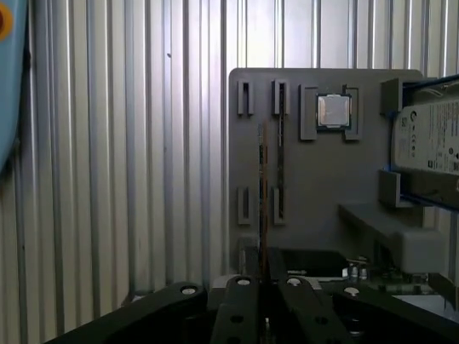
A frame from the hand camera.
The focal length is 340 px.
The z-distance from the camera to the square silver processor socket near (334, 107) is 34.1 centimetres.
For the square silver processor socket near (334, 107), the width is 3.4 centimetres.
